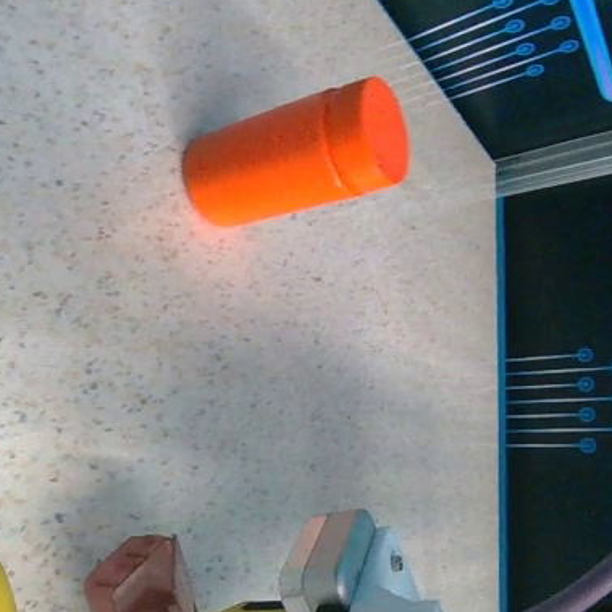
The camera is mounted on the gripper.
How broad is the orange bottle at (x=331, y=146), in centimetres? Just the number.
5.1
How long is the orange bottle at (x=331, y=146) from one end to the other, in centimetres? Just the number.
11.6
